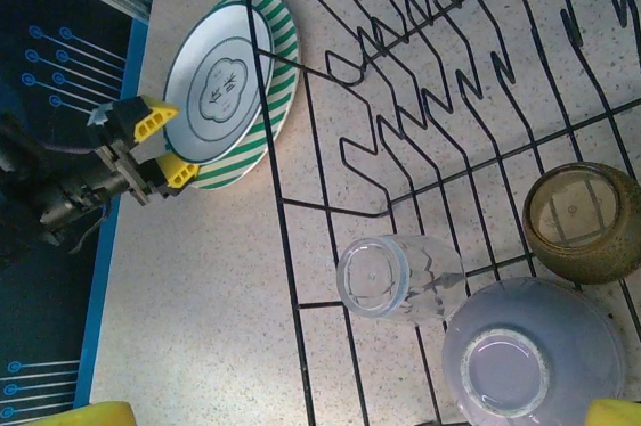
The way the upturned lavender cup at <533, 362> must go, vertically in the frame, to land at the small brown cup at <587, 222> is up.
On the horizontal axis of the image, the gripper is positioned relative to the upturned lavender cup at <533, 362> on the left.
Direction to move the gripper sideways, away from the small brown cup at <587, 222>: left.
